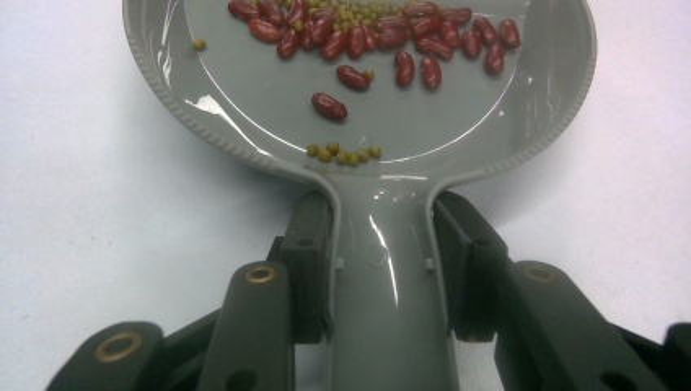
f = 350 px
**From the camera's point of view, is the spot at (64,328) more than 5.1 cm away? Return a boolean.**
true

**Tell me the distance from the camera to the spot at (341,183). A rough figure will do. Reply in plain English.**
Relative to the camera, the spot at (341,183) sits at a depth of 10 cm.

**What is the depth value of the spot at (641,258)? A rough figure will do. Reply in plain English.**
The distance from the camera to the spot at (641,258) is 13 cm.

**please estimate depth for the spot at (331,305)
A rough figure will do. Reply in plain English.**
The camera is separated from the spot at (331,305) by 8 cm.

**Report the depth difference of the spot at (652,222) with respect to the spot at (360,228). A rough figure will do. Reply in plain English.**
The depth of the spot at (652,222) exceeds that of the spot at (360,228) by 5 cm.

